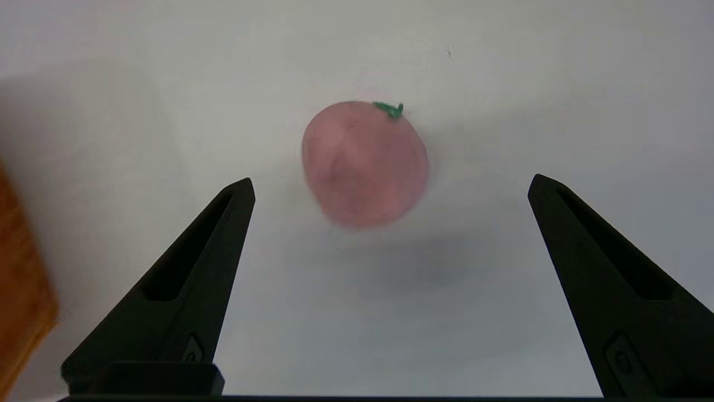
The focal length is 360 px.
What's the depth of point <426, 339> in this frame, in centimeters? 23cm.
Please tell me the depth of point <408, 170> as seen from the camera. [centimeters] 21cm.
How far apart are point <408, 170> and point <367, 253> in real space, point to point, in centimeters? 6cm.
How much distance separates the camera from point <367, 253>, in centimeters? 22cm.
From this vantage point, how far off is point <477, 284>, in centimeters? 22cm.
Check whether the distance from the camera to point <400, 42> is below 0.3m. Yes.
